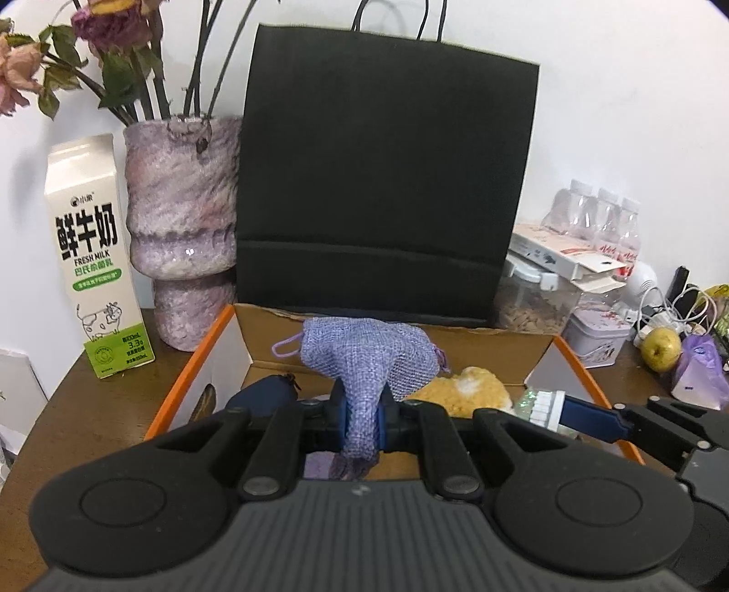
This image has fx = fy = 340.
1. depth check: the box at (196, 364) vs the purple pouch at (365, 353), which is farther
The box
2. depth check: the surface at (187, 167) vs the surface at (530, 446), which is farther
The surface at (187, 167)
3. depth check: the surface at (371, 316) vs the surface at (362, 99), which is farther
The surface at (371, 316)
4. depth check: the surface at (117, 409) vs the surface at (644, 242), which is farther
The surface at (644, 242)
